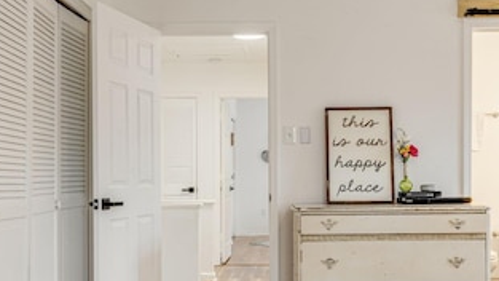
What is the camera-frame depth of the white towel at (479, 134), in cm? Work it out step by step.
Opposite edges: (479, 112), (476, 151)
Actual size across the line of sight ≈ 38.1 cm
Size in pixels = √((479 − 476)² + (151 − 112)²) = 39 px
Focal length ≈ 570 px
Depth = focal length × actual size / size in pixels = 570 × 38.1 / 39 = 556.8 cm
